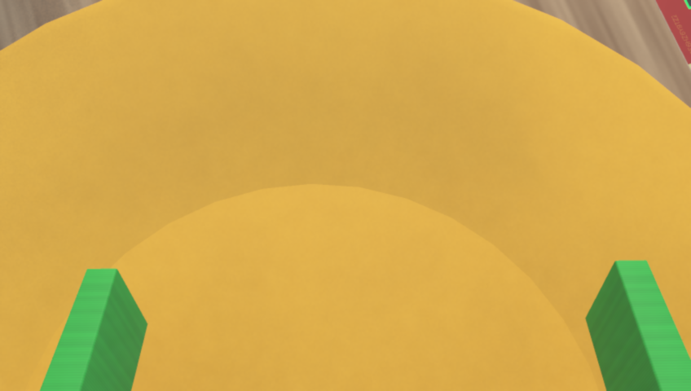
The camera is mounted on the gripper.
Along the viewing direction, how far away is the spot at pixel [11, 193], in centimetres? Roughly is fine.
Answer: The camera is 15cm from the spot at pixel [11, 193].
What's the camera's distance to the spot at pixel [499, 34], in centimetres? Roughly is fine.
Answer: I'd say 16cm.
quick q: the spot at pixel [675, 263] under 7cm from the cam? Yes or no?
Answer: no
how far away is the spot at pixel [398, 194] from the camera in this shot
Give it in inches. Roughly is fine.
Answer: The spot at pixel [398, 194] sits about 7in away.
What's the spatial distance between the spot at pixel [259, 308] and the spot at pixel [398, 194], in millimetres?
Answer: Estimated: 48mm.
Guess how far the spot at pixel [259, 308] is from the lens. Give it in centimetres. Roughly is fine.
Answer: 16cm.
